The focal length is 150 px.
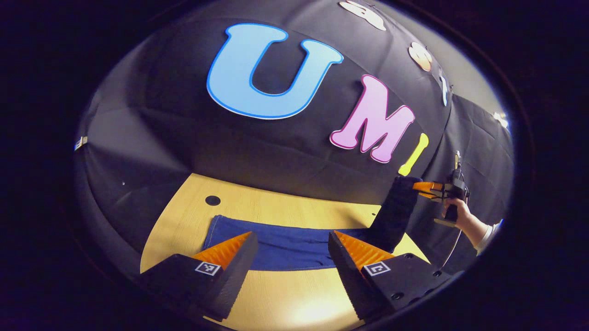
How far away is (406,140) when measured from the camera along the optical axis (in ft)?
1.389

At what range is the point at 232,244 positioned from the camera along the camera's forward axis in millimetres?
105

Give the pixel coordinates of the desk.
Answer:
(257, 207)

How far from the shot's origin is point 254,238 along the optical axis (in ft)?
0.422

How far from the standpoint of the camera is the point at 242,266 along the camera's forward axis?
0.086 metres

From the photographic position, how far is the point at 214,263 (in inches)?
2.82

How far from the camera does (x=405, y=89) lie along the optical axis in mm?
311

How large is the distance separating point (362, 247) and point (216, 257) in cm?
11.8

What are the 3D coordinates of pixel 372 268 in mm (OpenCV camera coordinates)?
(49, 70, 60)

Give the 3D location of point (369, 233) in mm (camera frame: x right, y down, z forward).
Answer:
(264, 262, 419)

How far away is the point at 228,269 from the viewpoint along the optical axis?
0.068 meters

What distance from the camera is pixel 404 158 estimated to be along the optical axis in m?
0.473
